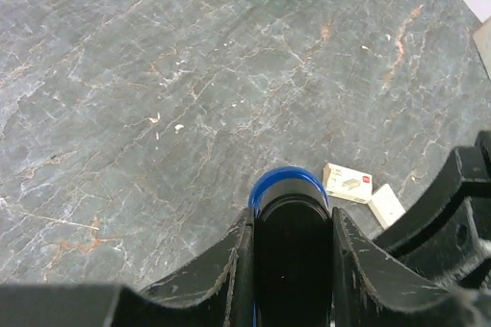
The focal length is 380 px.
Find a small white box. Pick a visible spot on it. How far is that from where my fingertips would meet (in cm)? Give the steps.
Where the fingertips would meet: pixel (297, 219), depth ~ 14.9 cm
Small white box: pixel (345, 183), depth ~ 40.9 cm
Forward = object depth - fingertip depth = 40.9 - 14.9 = 26.0 cm
Right of the fingertips ~ 4.8 cm
Down from the fingertips ~ -0.5 cm
Total distance = sqrt(forward**2 + right**2 + down**2) = sqrt(26.0**2 + 4.8**2 + (-0.5)**2) = 26.4 cm
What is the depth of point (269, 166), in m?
0.405
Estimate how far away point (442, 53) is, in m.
0.551
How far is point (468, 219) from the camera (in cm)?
12.4
